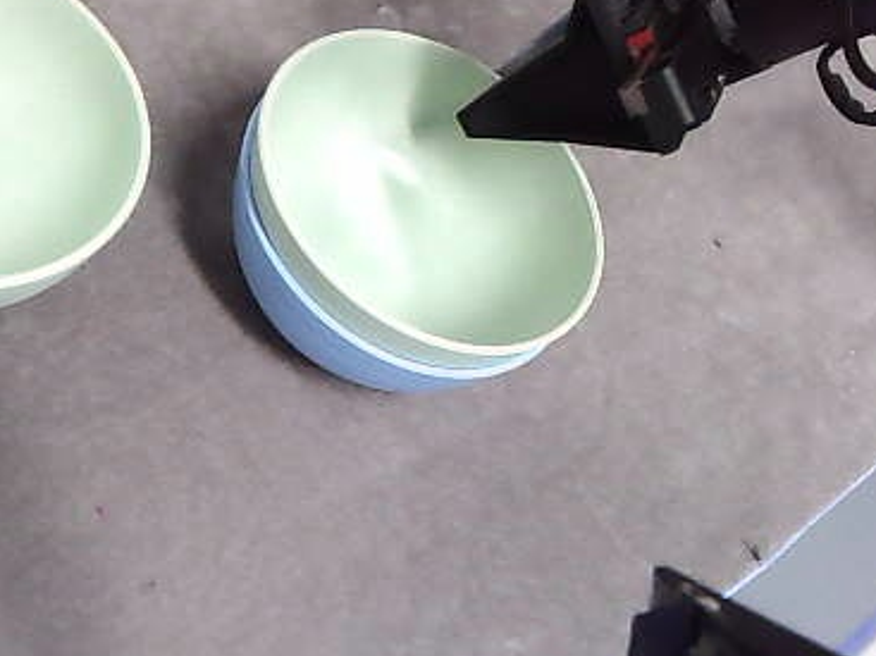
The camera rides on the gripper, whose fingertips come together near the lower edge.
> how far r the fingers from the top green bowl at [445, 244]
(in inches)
Roughly 13.4in.
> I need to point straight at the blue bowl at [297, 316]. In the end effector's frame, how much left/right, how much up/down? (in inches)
Right 0.2in; down 1.4in.
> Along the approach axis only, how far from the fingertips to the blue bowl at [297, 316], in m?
Roughly 0.255m.
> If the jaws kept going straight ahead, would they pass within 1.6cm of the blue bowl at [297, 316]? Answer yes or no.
No.
